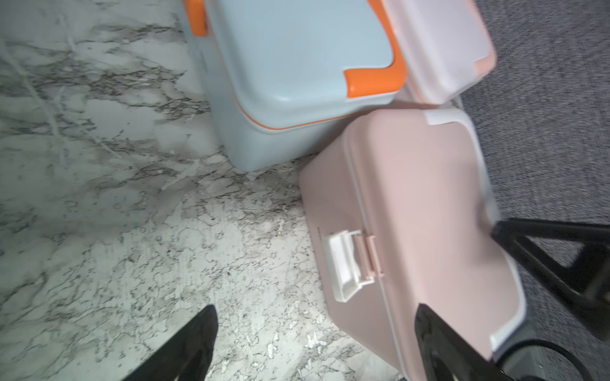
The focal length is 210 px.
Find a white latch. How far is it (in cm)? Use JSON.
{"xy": [346, 243], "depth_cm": 16.3}
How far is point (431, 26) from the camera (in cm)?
21.2
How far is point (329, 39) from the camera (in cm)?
15.2
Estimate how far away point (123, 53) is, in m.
0.227
